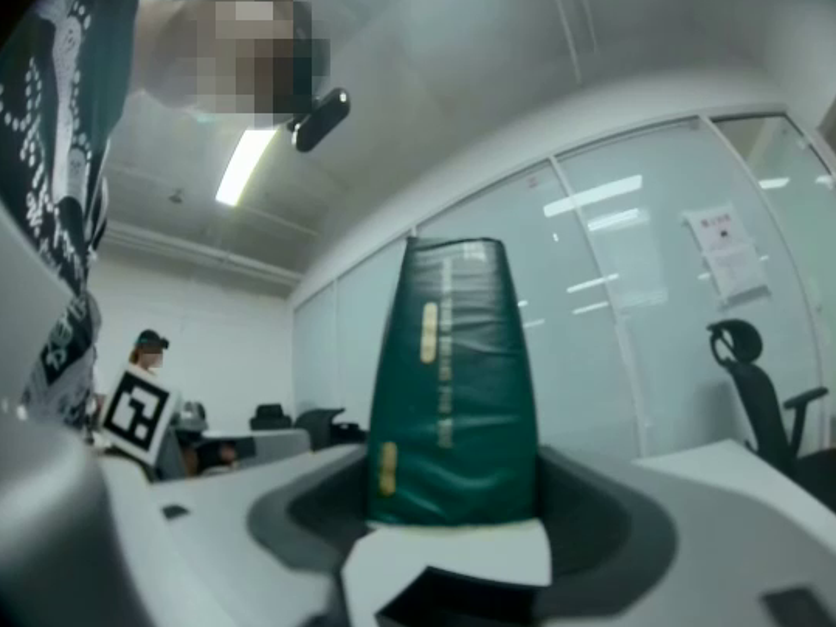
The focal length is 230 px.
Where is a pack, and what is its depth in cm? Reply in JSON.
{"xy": [456, 388], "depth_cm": 9.2}
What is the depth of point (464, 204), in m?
1.50
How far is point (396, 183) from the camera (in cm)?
195.9
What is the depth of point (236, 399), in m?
2.11
